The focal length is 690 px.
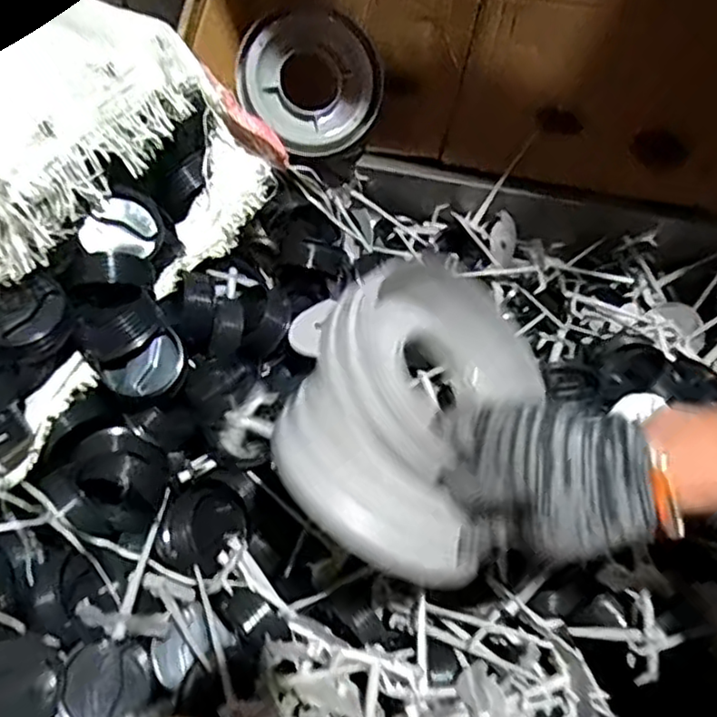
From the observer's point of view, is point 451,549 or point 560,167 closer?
point 451,549

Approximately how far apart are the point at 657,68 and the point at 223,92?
2.735 ft

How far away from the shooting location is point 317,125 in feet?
2.60

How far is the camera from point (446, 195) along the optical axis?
87.0 centimetres

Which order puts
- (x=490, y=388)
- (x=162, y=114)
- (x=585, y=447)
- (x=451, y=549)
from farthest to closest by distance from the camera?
1. (x=162, y=114)
2. (x=490, y=388)
3. (x=451, y=549)
4. (x=585, y=447)

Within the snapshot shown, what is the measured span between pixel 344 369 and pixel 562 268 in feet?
1.70

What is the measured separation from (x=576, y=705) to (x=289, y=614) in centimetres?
22.1

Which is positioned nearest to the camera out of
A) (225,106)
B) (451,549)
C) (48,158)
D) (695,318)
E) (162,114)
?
(451,549)

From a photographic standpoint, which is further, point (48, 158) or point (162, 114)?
point (162, 114)

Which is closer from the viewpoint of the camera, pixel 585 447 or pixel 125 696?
pixel 585 447

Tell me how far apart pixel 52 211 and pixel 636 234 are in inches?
24.23

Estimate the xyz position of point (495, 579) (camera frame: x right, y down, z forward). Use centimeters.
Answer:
(10.4, 16.9, 53.1)

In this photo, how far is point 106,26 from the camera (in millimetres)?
605

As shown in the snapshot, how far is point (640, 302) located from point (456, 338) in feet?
1.37

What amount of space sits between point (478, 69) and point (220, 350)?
1.642ft

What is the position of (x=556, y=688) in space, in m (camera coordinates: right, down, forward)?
(0.148, 0.246, 0.518)

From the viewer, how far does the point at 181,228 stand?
0.70m

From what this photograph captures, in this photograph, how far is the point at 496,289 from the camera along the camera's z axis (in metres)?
0.82

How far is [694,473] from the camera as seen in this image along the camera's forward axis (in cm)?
33.7

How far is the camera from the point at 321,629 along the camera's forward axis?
53.0cm

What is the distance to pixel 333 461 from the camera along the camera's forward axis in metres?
0.40

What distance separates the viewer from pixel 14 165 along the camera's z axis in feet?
1.72

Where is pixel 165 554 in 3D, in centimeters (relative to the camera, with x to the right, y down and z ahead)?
(-15.3, 15.6, 55.2)
